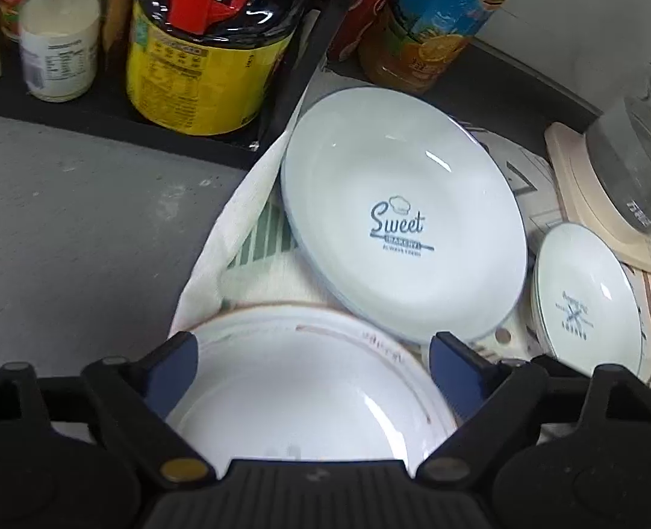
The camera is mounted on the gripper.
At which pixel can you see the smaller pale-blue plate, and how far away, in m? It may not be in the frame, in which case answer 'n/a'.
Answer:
x=586, y=300, 0.382 meters
